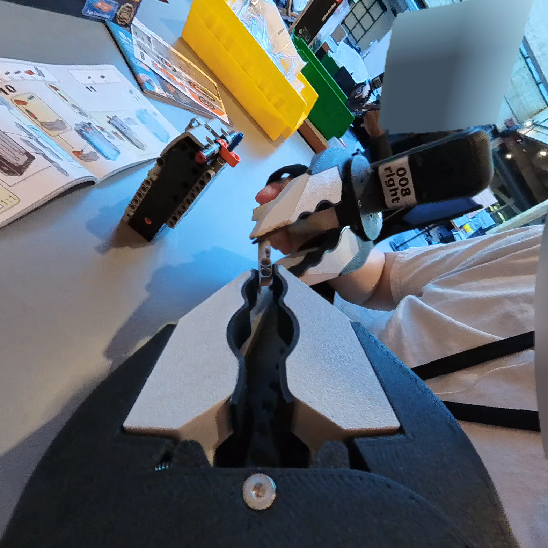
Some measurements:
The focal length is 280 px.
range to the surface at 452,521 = 4.6 centimeters
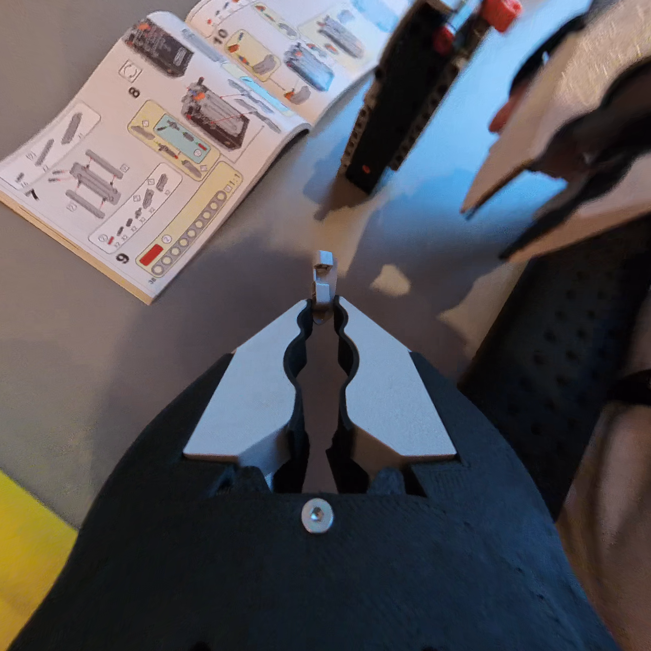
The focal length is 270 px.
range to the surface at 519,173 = 10.2 centimeters
